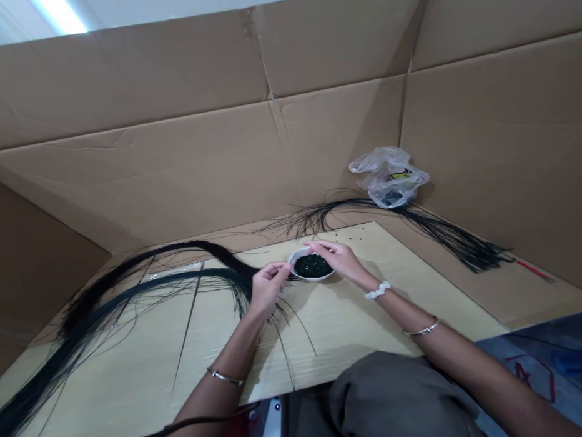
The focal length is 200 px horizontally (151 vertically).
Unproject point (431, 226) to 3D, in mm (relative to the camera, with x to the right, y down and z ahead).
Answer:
(391, 30, 537)

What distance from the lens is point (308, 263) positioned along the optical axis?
0.484 meters

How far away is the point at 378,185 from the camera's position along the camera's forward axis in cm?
61.7

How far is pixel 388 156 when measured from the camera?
0.539m

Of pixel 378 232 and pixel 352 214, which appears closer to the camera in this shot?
pixel 378 232

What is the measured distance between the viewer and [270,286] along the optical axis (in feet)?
1.145

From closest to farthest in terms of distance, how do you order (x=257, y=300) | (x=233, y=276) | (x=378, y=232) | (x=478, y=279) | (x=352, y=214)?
(x=257, y=300) → (x=478, y=279) → (x=233, y=276) → (x=378, y=232) → (x=352, y=214)

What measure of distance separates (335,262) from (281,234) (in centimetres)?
30.1

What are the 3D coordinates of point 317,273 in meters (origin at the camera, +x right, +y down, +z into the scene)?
(0.063, 0.172, 0.455)

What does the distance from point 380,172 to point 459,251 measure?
39.7 centimetres

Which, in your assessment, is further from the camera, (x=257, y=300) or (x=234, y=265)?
(x=234, y=265)

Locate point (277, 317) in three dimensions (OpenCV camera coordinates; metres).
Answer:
(-0.026, 0.263, 0.382)

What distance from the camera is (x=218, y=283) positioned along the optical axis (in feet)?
1.606

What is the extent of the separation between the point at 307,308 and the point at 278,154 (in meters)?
0.542

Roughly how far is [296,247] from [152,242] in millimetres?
541

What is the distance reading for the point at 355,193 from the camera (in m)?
0.724

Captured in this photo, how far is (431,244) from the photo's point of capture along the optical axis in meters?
0.478

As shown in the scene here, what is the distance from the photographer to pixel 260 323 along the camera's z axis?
321mm

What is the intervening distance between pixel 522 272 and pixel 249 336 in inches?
21.07

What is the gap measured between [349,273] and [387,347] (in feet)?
0.526

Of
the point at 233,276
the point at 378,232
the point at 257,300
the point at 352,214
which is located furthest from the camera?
the point at 352,214

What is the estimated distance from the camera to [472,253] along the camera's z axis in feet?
1.390

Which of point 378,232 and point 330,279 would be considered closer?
point 330,279
